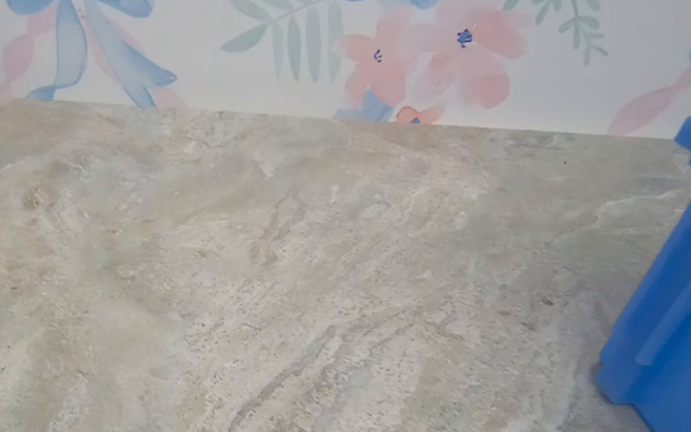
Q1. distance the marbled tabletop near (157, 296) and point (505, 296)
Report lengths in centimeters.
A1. 20.0 centimeters

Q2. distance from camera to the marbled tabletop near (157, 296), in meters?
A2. 0.312 meters

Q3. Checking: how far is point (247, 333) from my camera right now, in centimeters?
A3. 30.0 centimeters

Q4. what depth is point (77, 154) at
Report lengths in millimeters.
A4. 432 millimeters

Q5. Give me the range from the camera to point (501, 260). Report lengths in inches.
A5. 15.6 inches

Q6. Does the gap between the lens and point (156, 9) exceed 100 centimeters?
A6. No

